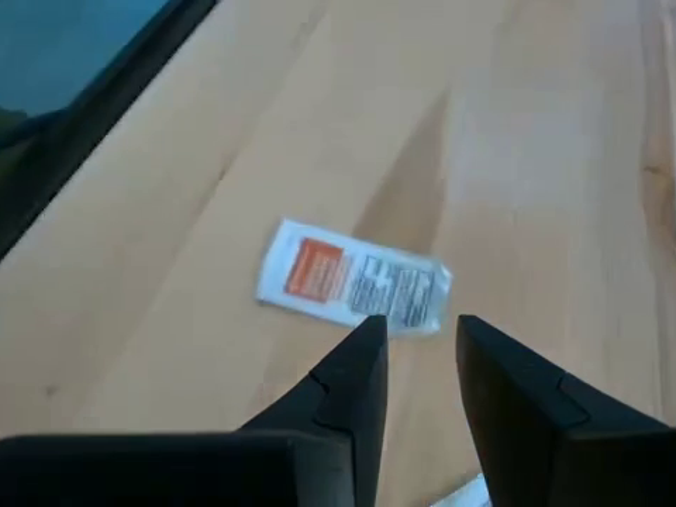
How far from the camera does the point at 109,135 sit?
0.19 m

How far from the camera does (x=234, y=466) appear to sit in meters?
0.04

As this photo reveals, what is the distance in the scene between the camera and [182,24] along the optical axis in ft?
0.73

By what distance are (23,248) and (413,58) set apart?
6.94 inches

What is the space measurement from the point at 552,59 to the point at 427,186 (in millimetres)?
109

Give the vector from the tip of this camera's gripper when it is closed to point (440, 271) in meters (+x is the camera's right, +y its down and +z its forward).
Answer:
(0.014, -0.013, 0.050)

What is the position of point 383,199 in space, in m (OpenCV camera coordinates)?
(0.018, -0.021, 0.173)

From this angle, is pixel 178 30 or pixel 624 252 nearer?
pixel 624 252

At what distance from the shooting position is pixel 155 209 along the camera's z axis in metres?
0.17

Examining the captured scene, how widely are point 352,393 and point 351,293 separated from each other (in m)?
0.09

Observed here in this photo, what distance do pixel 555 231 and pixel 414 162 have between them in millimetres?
61

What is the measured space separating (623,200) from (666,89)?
3.27 inches

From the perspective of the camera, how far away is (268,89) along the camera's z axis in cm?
20.4

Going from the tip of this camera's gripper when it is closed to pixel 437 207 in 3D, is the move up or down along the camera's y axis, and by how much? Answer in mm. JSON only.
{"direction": "up", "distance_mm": 36}

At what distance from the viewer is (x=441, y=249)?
0.532 ft

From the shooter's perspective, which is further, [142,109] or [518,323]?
[142,109]

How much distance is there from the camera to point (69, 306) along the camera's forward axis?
152 mm

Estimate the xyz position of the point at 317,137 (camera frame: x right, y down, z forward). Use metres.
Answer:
(-0.008, -0.048, 0.189)

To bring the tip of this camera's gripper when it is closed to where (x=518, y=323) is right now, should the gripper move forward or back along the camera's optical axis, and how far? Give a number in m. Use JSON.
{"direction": "forward", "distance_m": 0.041}

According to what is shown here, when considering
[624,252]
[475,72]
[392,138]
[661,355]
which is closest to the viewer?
[661,355]

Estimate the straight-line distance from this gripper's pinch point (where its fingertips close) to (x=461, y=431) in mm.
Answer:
44

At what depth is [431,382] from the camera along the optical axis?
0.14 m

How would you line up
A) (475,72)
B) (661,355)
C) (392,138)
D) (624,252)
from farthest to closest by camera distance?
(475,72), (392,138), (624,252), (661,355)

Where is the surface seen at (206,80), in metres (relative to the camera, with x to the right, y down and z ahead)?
(-0.057, -0.075, 0.205)

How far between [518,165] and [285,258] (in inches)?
4.05

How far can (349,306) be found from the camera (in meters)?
0.15

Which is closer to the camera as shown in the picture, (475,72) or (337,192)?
(337,192)
